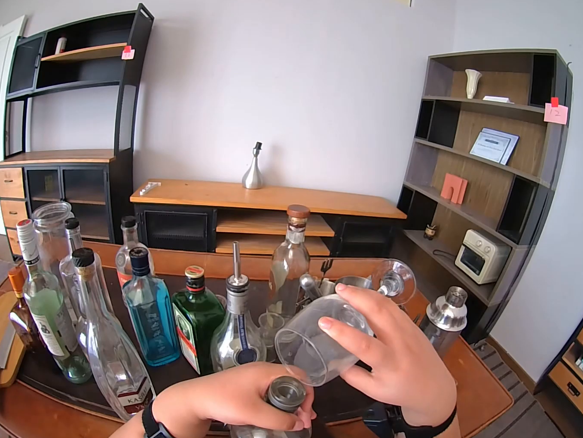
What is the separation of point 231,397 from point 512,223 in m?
2.156

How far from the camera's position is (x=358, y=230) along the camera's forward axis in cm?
174.7

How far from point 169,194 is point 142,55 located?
990 mm

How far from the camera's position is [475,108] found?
1.510m

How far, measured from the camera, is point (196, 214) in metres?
1.434

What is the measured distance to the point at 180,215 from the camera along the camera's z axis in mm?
1418

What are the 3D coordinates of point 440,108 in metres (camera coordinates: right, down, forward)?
(1.190, -0.902, 1.760)

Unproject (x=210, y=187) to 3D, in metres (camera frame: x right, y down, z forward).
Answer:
(-0.534, -0.205, 1.665)

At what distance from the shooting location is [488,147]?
145.2 cm

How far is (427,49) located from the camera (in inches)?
63.33

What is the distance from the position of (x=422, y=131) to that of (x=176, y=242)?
200.8 centimetres

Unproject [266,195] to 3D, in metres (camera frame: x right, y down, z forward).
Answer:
(-0.168, -0.154, 1.747)

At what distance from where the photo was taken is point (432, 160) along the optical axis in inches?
82.32

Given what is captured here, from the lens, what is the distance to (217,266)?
77.1 centimetres

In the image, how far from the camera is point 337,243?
1776 mm

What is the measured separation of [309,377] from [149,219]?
1.441 m

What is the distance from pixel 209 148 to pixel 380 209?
1283 mm

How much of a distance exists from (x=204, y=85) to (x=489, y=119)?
2060 mm
